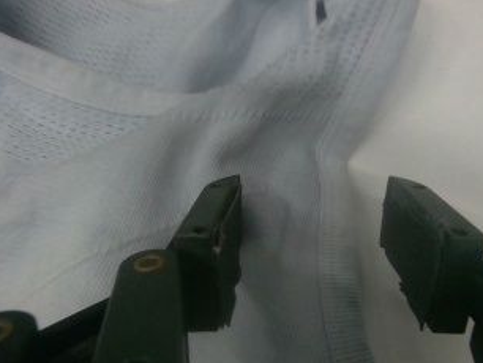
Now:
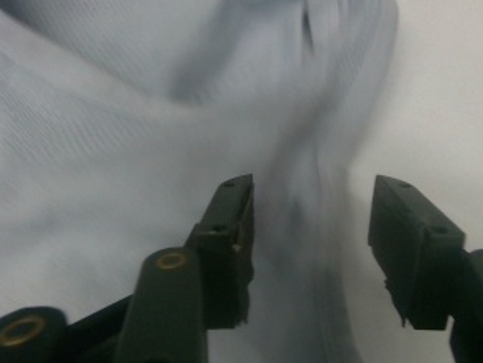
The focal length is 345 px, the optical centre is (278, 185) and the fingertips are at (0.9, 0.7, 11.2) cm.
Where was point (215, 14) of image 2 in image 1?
[227, 12]
